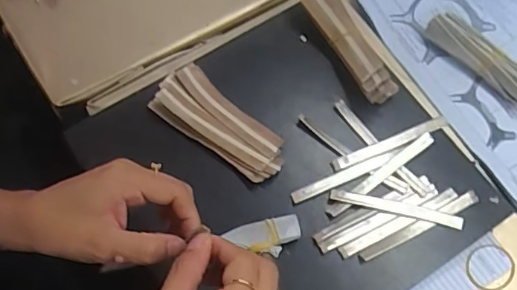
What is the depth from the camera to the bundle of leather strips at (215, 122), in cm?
46.9
